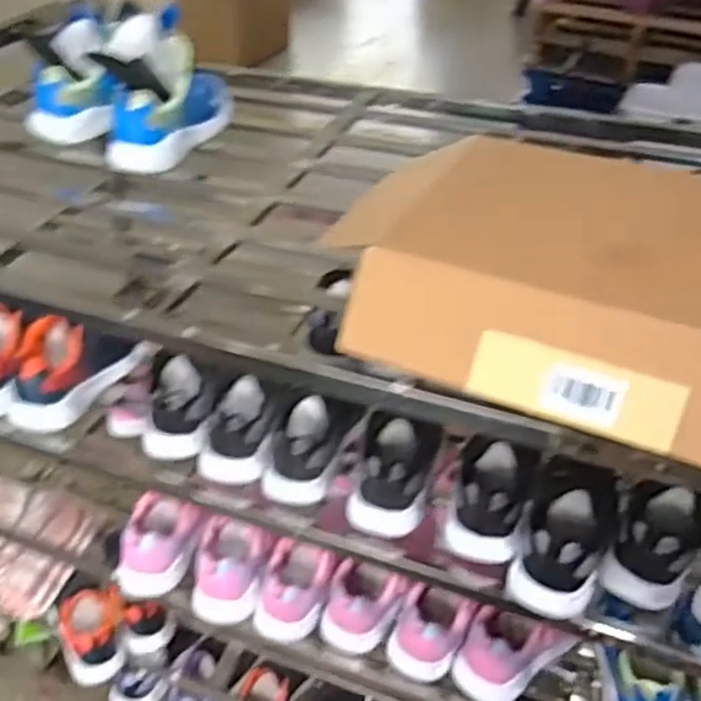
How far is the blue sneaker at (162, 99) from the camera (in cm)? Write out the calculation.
Edges: (110, 31), (188, 155)
Actual size across the line of sight ~ 17.7 cm
Size in pixels = sqrt((188 - 110)**2 + (155 - 31)**2) = 146 px
Focal length ~ 750 px
Distance = focal length * actual size / size in pixels = 750 * 17.7 / 146 = 90.9 cm
